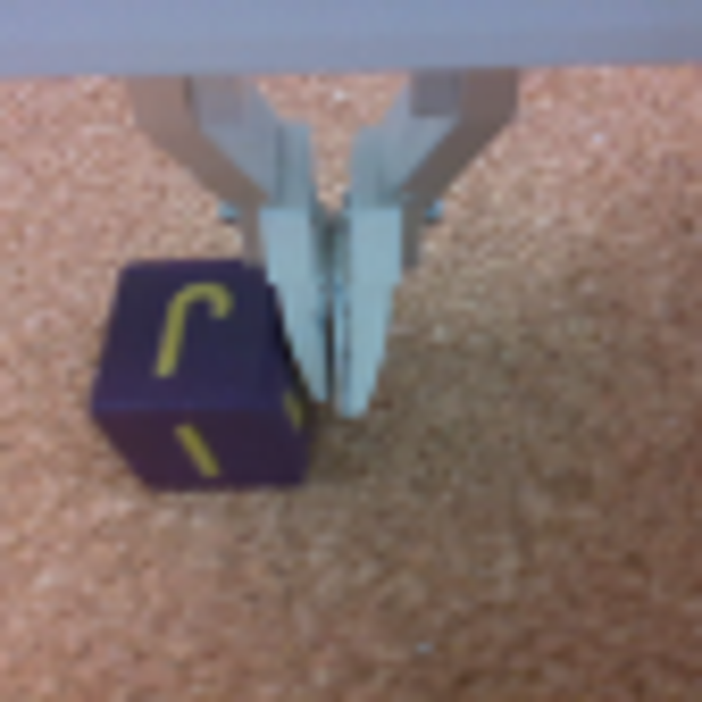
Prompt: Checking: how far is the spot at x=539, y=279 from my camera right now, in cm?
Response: about 20.7 cm

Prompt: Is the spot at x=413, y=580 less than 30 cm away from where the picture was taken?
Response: yep

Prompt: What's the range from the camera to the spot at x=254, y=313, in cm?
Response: about 15.5 cm

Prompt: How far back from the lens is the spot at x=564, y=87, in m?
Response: about 0.243 m

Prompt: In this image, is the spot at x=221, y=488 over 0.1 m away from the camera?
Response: yep

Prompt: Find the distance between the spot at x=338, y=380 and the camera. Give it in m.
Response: about 0.240 m

